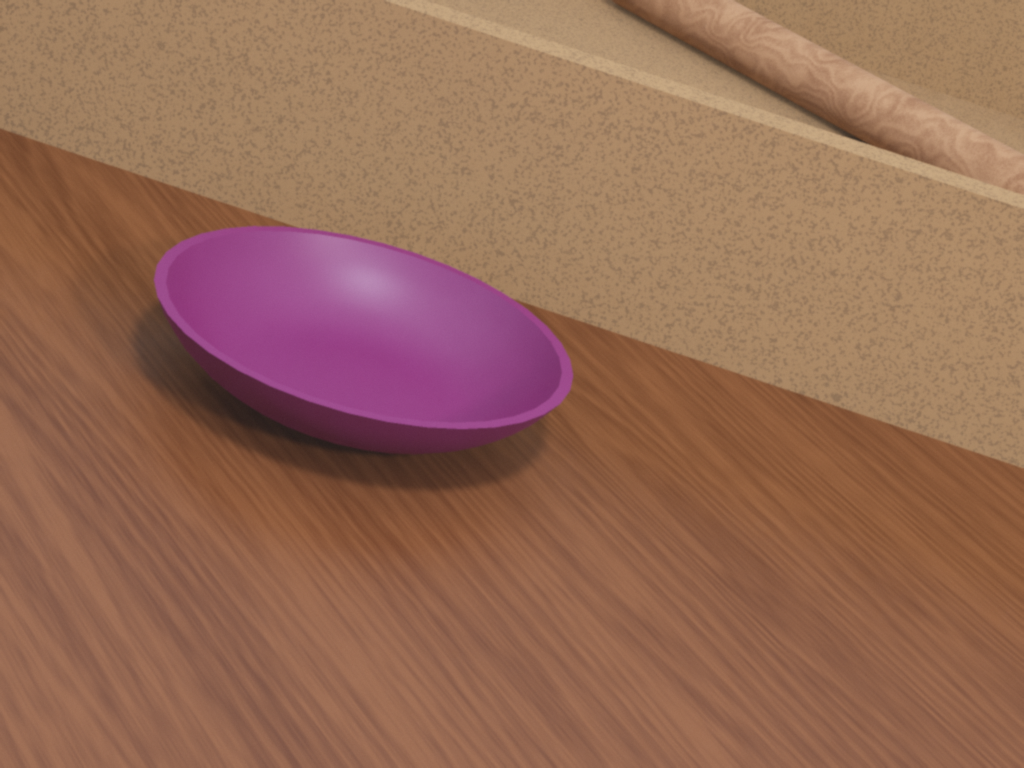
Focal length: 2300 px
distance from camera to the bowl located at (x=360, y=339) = 61.9 cm
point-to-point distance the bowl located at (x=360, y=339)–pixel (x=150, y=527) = 12.4 cm
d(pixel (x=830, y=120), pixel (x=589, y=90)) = 29.1 cm
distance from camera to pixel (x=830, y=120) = 92.8 cm
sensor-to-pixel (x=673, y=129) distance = 65.7 cm
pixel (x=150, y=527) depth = 51.0 cm
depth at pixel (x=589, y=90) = 65.7 cm
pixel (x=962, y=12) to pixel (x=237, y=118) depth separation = 33.6 cm
